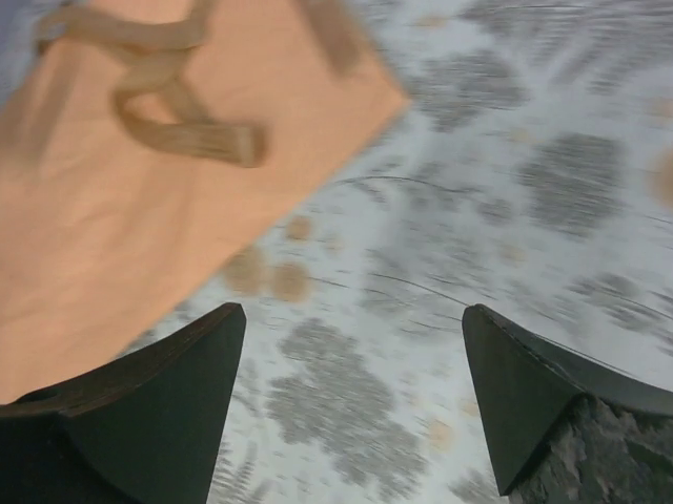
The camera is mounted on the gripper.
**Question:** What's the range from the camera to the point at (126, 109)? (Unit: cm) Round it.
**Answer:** The point at (126, 109) sits about 39 centimeters away.

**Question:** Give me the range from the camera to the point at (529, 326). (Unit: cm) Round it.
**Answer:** About 26 centimeters.

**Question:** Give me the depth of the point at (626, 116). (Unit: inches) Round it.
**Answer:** Close to 10 inches.

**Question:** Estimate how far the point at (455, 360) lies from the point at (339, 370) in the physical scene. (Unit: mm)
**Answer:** About 78 millimeters.

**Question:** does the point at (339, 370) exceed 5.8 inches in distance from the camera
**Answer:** Yep.

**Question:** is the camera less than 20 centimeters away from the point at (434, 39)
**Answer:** Nope.

